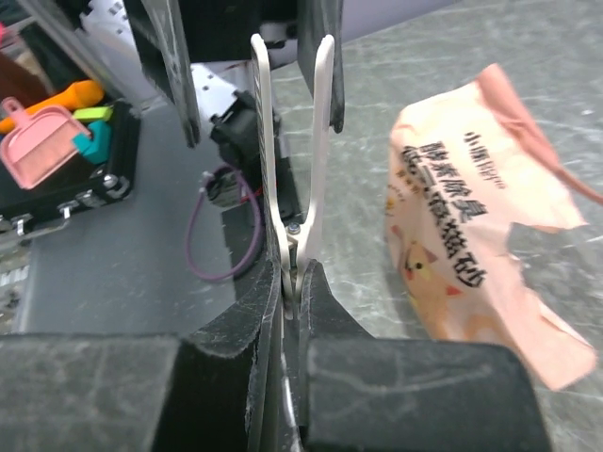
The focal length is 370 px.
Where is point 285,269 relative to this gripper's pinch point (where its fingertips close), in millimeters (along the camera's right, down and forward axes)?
(-3, -2, -20)

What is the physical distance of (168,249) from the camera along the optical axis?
23.27 inches

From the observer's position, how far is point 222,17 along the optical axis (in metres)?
0.18

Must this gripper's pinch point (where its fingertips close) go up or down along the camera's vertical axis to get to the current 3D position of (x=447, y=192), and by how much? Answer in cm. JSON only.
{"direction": "up", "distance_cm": 4.6}

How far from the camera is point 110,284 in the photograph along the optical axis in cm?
58.8

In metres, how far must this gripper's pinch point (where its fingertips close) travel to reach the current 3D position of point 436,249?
0.22

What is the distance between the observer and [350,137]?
1.998ft

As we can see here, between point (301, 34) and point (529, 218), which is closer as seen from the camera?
point (301, 34)

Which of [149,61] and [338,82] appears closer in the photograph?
[338,82]

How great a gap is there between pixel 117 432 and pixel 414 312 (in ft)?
1.51

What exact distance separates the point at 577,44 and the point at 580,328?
1.495 ft

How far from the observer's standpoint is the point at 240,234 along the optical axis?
1.862 feet

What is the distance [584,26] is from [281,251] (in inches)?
28.81

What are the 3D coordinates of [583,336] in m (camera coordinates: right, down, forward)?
(0.300, 0.123, 0.399)

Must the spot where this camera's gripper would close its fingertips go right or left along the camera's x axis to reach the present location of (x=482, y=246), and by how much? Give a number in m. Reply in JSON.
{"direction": "right", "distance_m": 0.144}

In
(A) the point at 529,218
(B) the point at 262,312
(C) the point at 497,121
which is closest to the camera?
(B) the point at 262,312

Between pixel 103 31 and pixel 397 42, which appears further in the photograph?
pixel 397 42

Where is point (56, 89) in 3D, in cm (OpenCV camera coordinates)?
(-49.5, -26.3, 71.8)

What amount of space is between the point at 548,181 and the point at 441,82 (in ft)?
1.19

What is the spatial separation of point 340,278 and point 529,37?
519 mm

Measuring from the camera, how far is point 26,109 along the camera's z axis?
0.71m

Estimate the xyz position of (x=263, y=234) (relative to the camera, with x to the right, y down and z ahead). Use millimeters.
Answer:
(-68, 16, 557)

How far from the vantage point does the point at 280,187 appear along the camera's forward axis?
58.7 centimetres

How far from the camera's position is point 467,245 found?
297 mm

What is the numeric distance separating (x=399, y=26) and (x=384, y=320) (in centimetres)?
56.1

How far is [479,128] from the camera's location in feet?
1.13

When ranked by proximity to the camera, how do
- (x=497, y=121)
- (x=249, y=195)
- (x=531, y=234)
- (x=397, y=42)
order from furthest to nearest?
(x=397, y=42)
(x=249, y=195)
(x=531, y=234)
(x=497, y=121)
